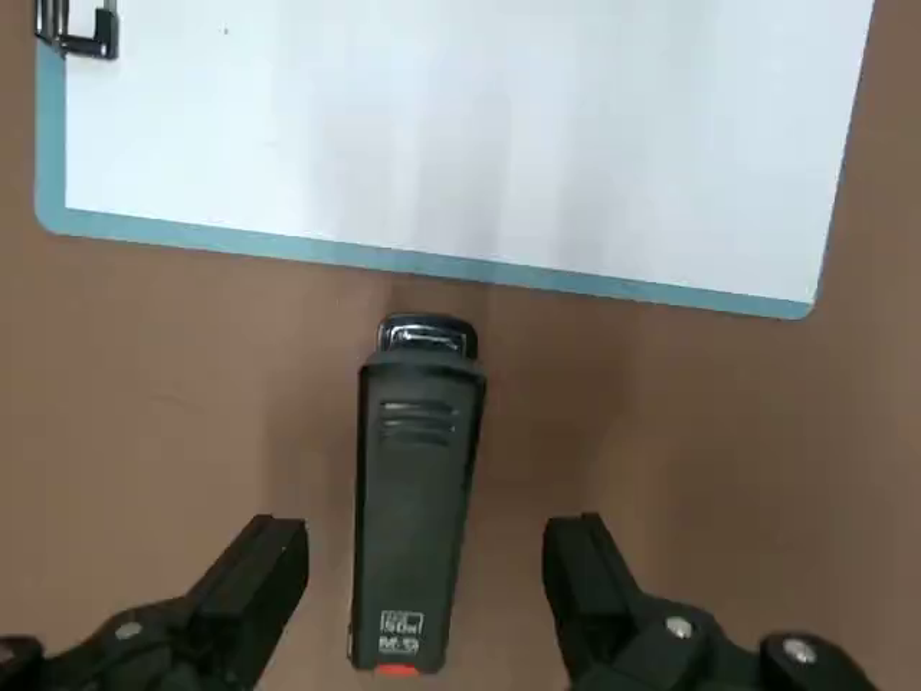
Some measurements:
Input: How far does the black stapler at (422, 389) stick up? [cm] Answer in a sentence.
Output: In this pose, the height of the black stapler at (422, 389) is 7.5cm.
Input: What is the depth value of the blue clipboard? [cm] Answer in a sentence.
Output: The blue clipboard is at a depth of 20.6cm.
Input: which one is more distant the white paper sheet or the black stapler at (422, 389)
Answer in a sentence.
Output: Of the pair the white paper sheet and the black stapler at (422, 389), the one farther out is the white paper sheet.
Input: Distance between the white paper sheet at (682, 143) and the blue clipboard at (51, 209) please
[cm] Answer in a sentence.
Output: The actual distance between the white paper sheet at (682, 143) and the blue clipboard at (51, 209) is close to 24.2cm.
